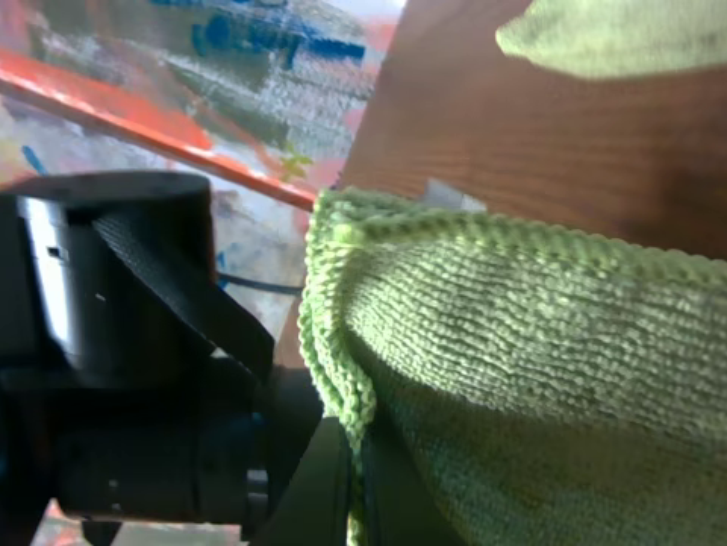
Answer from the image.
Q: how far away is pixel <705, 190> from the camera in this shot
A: 202 mm
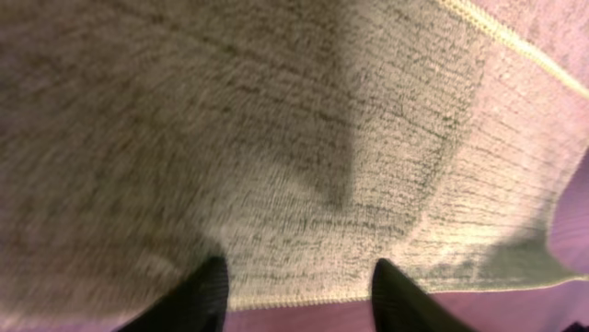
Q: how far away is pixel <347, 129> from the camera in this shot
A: 103 mm
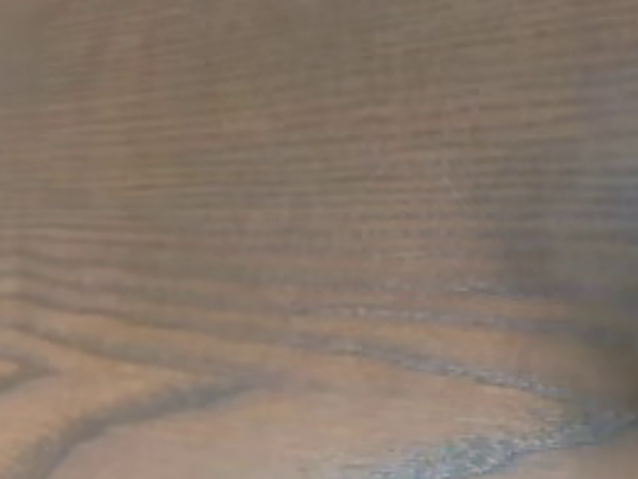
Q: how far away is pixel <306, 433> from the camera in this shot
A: 218 mm
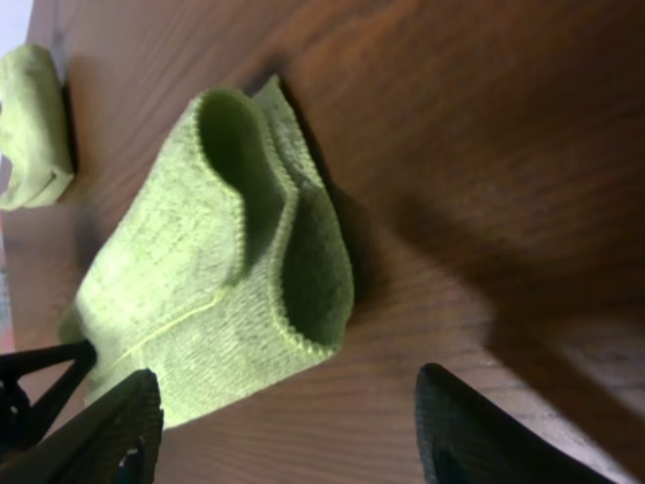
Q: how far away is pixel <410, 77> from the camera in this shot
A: 117 mm
